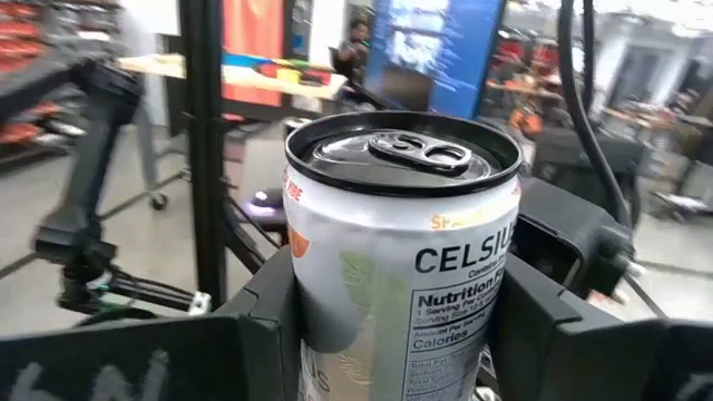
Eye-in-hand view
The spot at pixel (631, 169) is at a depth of 21.6 centimeters.
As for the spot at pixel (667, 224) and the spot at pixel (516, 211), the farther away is the spot at pixel (667, 224).
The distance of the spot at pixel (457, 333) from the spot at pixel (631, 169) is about 20.0 centimeters.
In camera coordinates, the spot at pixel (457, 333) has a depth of 8.3 centimeters.
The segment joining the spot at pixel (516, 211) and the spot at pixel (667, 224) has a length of 471.9 centimeters.
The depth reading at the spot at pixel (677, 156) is 400.6 centimeters.
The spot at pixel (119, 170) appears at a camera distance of 281.4 centimeters.
